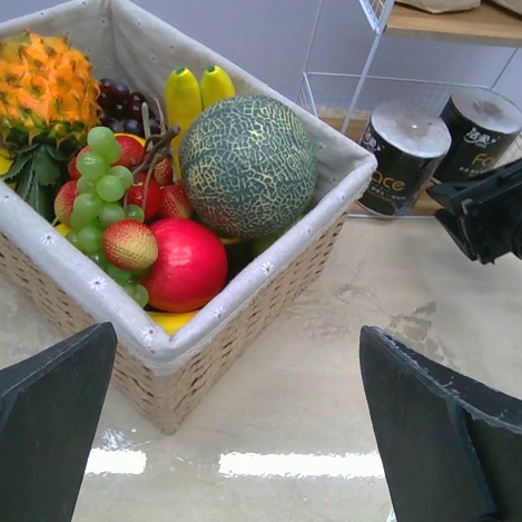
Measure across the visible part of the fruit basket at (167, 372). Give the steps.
Physical size ≈ 29.9 cm
Edges: (5, 276), (212, 51)
Size in the image = √((212 − 5)² + (276 − 51)²) = 306 px
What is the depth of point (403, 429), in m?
0.105
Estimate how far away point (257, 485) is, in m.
0.375
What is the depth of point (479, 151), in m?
0.551
